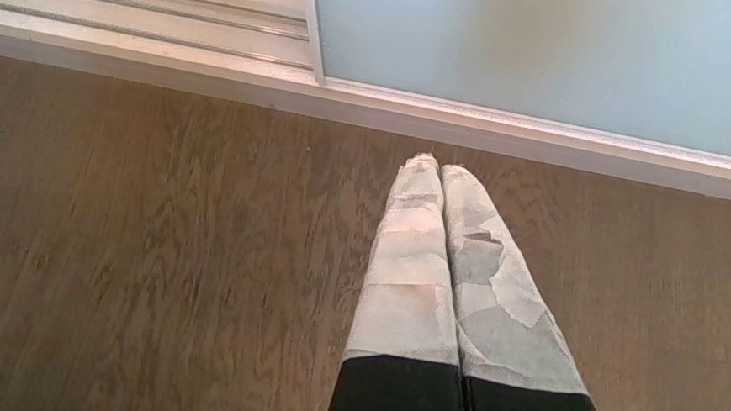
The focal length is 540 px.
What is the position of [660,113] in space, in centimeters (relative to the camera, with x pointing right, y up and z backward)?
(32.8, 10.2, -59.0)

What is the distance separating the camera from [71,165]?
72.4 cm

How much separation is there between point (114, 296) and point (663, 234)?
72.3cm

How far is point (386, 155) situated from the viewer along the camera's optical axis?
0.742 meters

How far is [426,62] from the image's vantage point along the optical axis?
1.951 feet

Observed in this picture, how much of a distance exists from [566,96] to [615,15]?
140 mm

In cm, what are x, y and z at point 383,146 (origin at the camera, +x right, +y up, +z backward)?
(2.4, 8.0, -74.5)

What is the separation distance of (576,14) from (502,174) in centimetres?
29.5

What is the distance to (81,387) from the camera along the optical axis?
64.2cm

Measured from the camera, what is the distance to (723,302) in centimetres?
71.5

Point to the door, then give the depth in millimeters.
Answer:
[602,12], 462 millimeters

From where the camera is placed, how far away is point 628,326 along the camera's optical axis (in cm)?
69.9

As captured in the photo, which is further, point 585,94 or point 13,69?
point 13,69

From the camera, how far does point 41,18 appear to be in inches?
27.74

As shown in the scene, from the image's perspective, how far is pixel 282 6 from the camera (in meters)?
0.717
